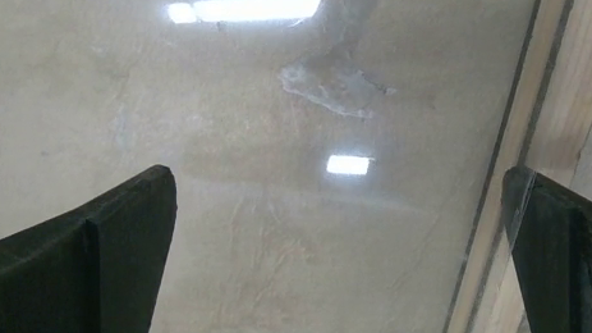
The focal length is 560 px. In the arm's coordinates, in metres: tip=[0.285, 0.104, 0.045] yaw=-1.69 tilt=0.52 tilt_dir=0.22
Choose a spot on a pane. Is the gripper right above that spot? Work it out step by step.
Pane: at (244, 21)
Going straight down, the gripper lands at: (360, 123)
Error right in the image ≈ -0.036 m
Error up in the image ≈ 0.034 m
Image right, in the arm's axes = (cos(yaw), sin(yaw)) = (cos(-1.69), sin(-1.69)) = (-0.119, -0.993)
Image up, in the arm's axes = (-sin(yaw), cos(yaw)) = (0.993, -0.119)
Move = error right × image right + error up × image up = -0.036 × (-0.119, -0.993) + 0.034 × (0.993, -0.119) = (0.038, 0.032) m
Goal = tip + move = (0.285, 0.104) + (0.038, 0.032) = (0.323, 0.136) m
Distance to move = √(0.038² + 0.032²) = 0.050 m
Lined up (within 0.02 m)? 0.050 ≥ 0.02, so no
